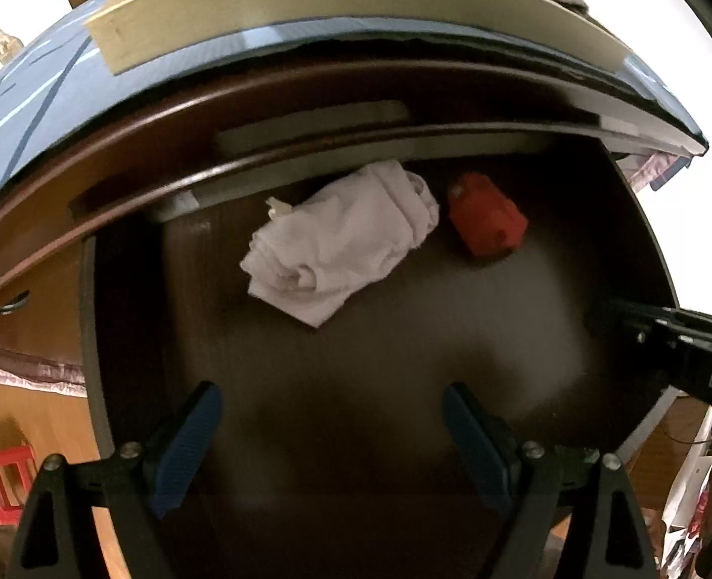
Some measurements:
### Of the two, the spot at pixel [311, 417] and the spot at pixel [363, 193], which is closest to the camera?
the spot at pixel [311, 417]

### How long would a straight line from the spot at pixel [192, 237] to the open dark wooden drawer located at [102, 340] be? Roughly is fine.
5 in

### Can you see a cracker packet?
no

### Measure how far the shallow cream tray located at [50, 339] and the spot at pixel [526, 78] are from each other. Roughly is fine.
I don't see any shallow cream tray in this image.

### Say how far the spot at pixel [462, 499] is from the spot at pixel [432, 522]. Roughly is fine.
1 in

### Can the camera see the folded red-orange garment right now?
yes

